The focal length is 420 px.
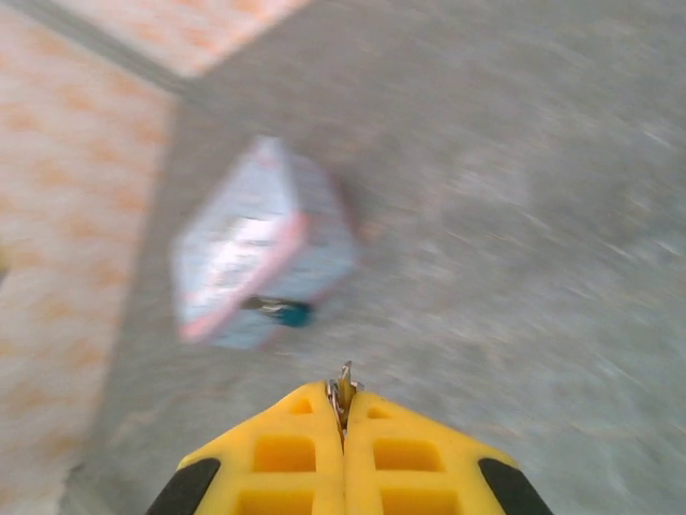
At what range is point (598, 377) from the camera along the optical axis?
0.226 metres

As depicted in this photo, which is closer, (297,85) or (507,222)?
(507,222)

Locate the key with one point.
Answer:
[344,378]

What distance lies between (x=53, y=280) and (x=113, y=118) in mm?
310

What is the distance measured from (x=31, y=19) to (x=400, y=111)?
2.263ft

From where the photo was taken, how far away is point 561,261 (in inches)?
10.03

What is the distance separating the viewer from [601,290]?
23.6cm

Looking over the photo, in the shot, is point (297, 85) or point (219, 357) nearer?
point (219, 357)

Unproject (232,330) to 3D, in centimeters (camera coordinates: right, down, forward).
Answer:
(-10.5, 7.0, 38.2)

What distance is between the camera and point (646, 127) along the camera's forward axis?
24.2 centimetres

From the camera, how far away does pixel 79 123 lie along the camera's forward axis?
729 mm

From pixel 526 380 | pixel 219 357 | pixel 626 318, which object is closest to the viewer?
pixel 626 318

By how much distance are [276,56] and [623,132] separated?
469 mm

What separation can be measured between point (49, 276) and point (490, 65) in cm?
72.5

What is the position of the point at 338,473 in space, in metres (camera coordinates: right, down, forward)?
(-0.001, 0.032, 0.060)

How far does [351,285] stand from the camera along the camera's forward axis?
368mm

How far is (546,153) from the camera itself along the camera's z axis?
279 mm

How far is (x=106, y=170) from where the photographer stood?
75.7 centimetres
